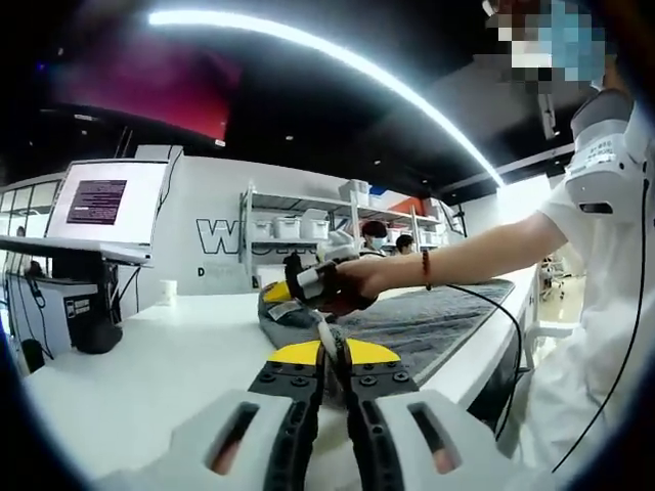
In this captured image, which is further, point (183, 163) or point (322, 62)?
point (183, 163)

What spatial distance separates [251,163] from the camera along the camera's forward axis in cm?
300.9

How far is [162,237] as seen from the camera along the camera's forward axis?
198.4 centimetres

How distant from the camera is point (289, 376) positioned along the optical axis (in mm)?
74

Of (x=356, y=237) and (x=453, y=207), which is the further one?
(x=453, y=207)

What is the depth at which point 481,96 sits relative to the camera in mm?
1976

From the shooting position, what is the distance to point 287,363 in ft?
0.275

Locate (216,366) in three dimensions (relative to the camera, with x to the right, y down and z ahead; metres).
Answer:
(-0.111, 0.119, 0.163)

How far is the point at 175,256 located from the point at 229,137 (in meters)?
1.756

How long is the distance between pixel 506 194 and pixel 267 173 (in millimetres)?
5590

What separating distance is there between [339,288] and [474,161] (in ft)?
16.186

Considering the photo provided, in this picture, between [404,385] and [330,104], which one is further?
[330,104]

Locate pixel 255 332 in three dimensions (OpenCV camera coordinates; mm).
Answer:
(-116, 137, 300)

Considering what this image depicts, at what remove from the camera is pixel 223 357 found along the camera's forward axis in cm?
19.0

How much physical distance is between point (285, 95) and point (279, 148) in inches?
38.56

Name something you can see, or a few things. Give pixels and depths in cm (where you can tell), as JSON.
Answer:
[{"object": "monitor", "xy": [100, 205]}, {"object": "white table", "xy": [154, 358]}, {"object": "dark grey towel", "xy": [420, 322], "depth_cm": 28.5}]

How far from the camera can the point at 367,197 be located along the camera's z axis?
3.437 meters

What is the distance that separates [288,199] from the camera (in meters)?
2.738
